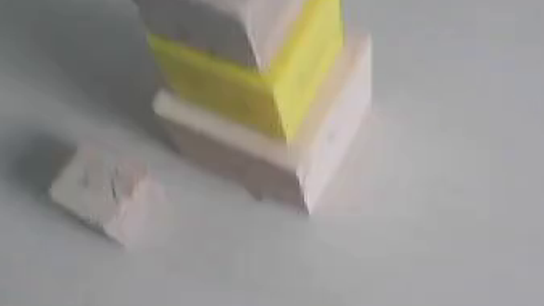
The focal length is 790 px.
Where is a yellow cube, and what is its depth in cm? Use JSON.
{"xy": [271, 99], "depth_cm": 32.3}
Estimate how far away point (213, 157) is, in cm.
41.2
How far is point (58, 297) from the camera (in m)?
0.438
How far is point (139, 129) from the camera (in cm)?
46.6
